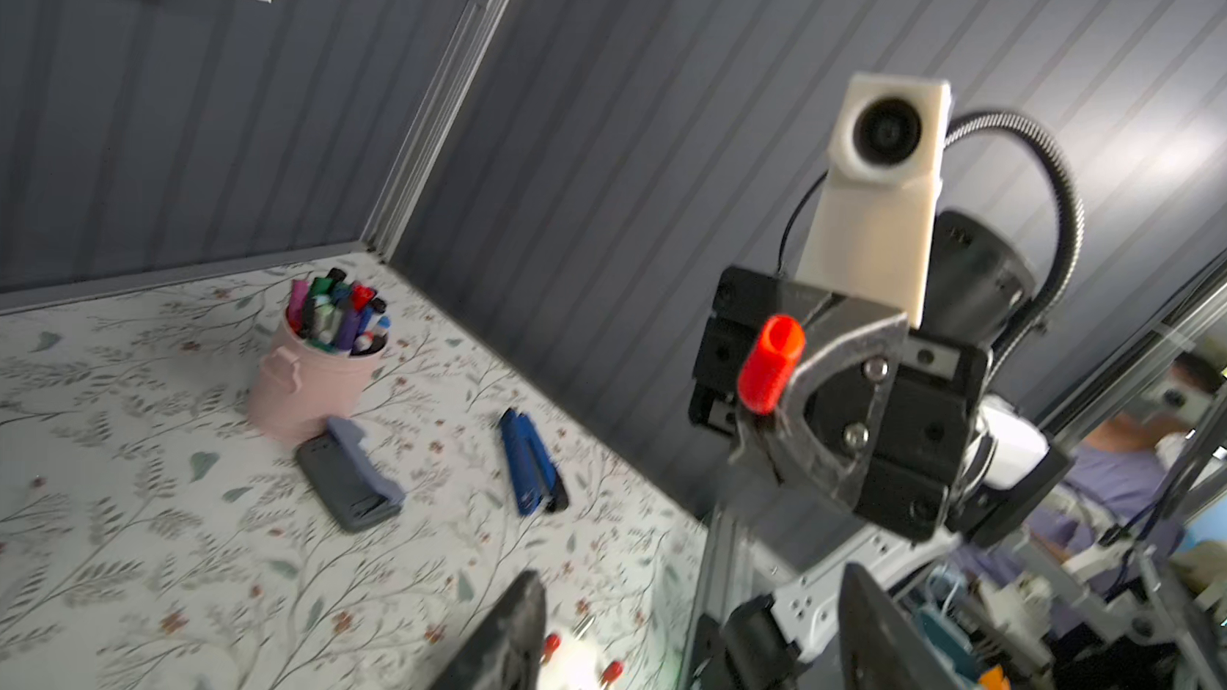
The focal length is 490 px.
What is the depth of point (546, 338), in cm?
85.4
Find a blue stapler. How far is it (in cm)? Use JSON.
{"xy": [537, 484], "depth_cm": 62.9}
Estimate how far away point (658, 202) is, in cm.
76.2
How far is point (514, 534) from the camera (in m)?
0.581
